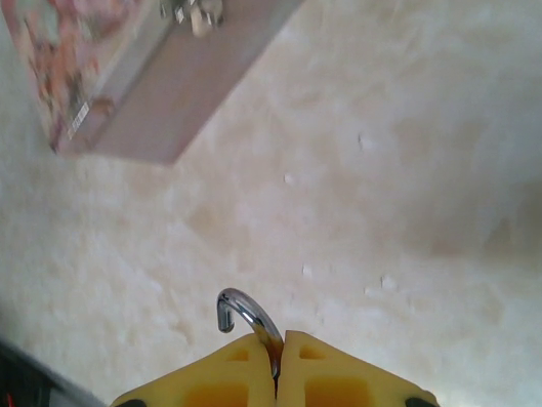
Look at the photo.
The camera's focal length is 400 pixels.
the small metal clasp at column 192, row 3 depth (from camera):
20.0 centimeters
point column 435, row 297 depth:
18.7 centimeters
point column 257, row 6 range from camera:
22.7 centimeters
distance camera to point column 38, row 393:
39.4 centimeters
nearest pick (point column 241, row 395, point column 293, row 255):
point column 241, row 395
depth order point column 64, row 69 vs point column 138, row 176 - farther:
point column 138, row 176
